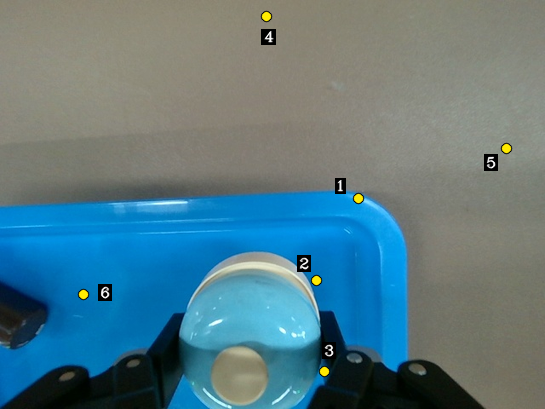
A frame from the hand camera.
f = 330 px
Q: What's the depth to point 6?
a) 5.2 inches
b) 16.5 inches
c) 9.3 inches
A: c) 9.3 inches
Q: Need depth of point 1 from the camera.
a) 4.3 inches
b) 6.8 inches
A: b) 6.8 inches
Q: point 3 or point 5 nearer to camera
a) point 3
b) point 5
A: a) point 3
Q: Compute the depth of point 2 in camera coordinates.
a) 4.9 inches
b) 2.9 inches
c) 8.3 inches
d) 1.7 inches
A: c) 8.3 inches
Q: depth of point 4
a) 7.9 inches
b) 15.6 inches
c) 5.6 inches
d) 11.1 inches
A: a) 7.9 inches
